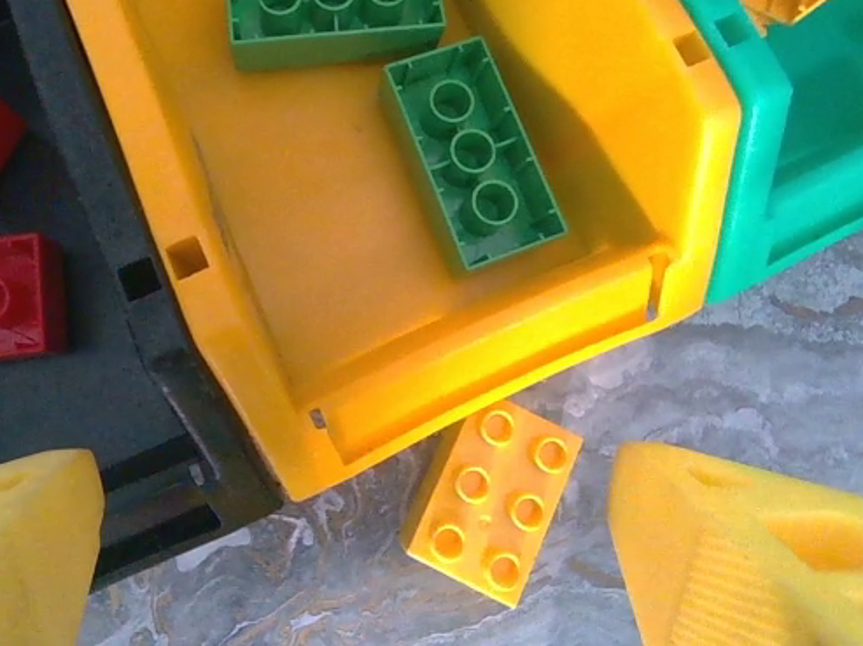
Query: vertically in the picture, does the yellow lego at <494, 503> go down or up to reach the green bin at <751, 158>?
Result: up
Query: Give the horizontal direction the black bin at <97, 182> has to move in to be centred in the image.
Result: right
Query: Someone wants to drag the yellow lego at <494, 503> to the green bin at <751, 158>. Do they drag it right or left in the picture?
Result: right
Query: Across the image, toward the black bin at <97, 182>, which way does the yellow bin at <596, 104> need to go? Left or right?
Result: left
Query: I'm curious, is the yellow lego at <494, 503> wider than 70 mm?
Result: No
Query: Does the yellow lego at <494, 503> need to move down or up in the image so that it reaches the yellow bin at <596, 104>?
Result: up
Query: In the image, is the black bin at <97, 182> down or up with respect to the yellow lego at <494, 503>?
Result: up
